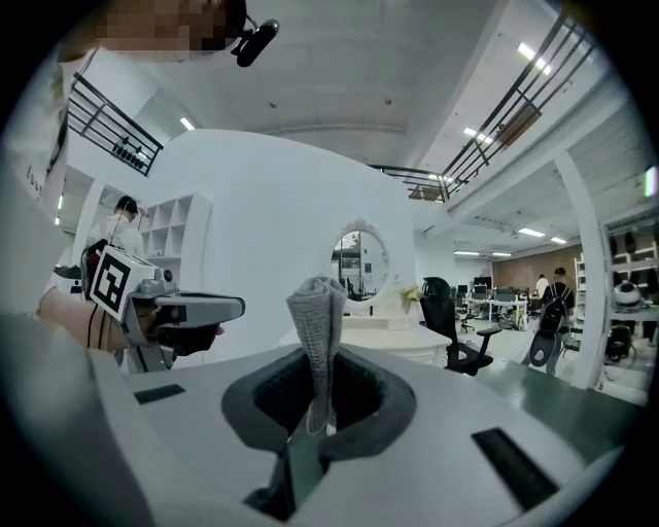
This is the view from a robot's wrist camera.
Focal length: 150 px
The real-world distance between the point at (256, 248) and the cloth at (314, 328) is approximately 135 centimetres.
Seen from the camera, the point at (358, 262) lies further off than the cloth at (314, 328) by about 119 centimetres.
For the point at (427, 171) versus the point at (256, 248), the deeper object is the point at (427, 171).
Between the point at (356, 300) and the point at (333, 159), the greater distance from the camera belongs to the point at (333, 159).
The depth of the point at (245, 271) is 125 centimetres.
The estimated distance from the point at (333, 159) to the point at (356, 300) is 139 centimetres.
